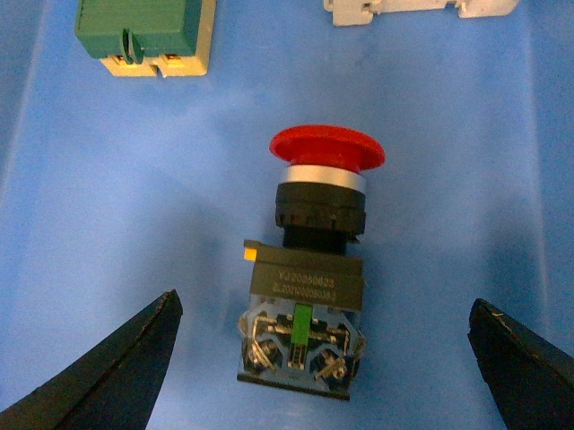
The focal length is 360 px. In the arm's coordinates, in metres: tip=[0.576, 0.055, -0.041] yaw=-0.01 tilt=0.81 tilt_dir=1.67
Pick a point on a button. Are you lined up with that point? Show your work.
Button: pixel (309, 270)
Spot straight below the gripper: (318, 295)
Offset right in the image: about -0.002 m
Offset up in the image: about 0.007 m
Image right, in the arm's axes = (cos(yaw), sin(yaw)) = (cos(-0.01), sin(-0.01)) = (1.000, -0.010)
Image up, in the arm's axes = (-sin(yaw), cos(yaw)) = (0.010, 1.000)
Move = offset right * image right + offset up * image up = -0.002 * (1.000, -0.010) + 0.007 * (0.010, 1.000) = (-0.002, 0.007) m
Goal = tip + move = (0.576, 0.055) + (-0.002, 0.007) = (0.574, 0.062) m
Distance to move = sqrt((-0.002)^2 + 0.007^2) = 0.007 m
Lined up (within 0.02 m)? 0.007 < 0.02, so yes
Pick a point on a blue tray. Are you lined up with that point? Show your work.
Blue tray: pixel (100, 206)
Spot straight below the gripper: (318, 295)
Offset right in the image: about -0.090 m
Offset up in the image: about 0.038 m
Image right, in the arm's axes = (cos(yaw), sin(yaw)) = (cos(-0.01), sin(-0.01)) = (1.000, -0.010)
Image up, in the arm's axes = (-sin(yaw), cos(yaw)) = (0.010, 1.000)
Move = offset right * image right + offset up * image up = -0.090 * (1.000, -0.010) + 0.038 * (0.010, 1.000) = (-0.090, 0.039) m
Goal = tip + move = (0.576, 0.055) + (-0.090, 0.039) = (0.486, 0.094) m
Distance to move = sqrt((-0.090)^2 + 0.039^2) = 0.098 m
Lined up (within 0.02 m)? 0.098 >= 0.02, so no
